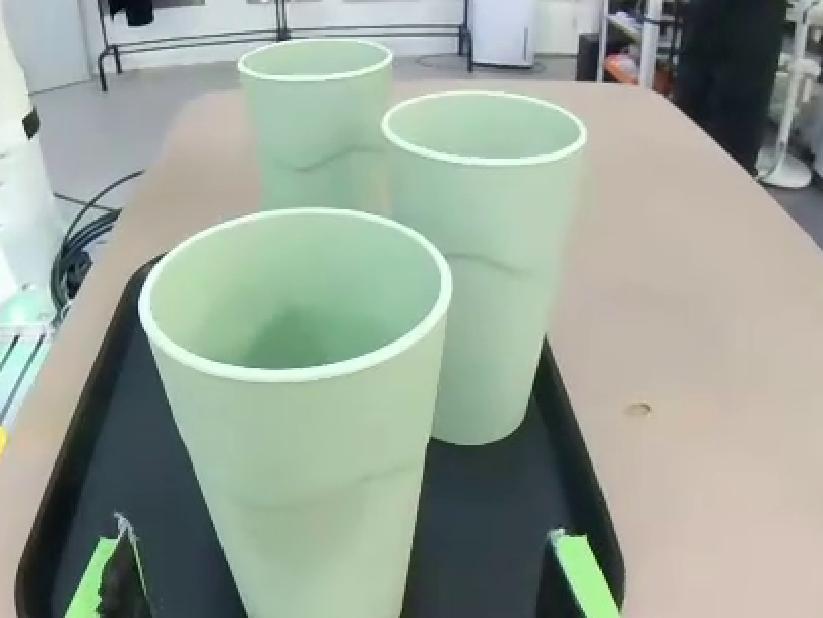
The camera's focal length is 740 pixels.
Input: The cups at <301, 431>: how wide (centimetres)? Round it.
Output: roughly 7cm
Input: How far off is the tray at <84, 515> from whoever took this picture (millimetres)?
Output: roughly 337mm
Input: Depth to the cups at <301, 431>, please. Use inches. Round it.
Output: roughly 7in
